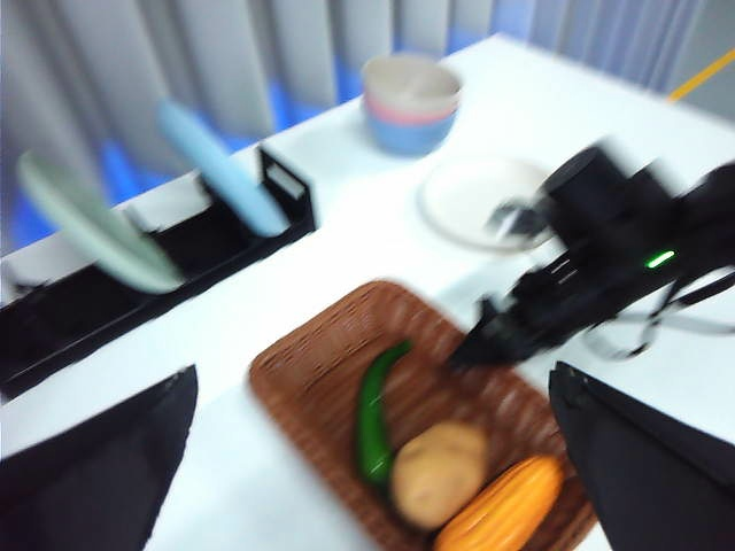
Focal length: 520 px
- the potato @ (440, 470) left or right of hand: right
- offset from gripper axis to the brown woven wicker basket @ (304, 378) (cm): 7.3 left and 21.2 down
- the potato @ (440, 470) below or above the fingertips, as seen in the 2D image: below
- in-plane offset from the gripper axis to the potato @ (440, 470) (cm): 5.1 right and 21.8 down
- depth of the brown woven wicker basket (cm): 53.3
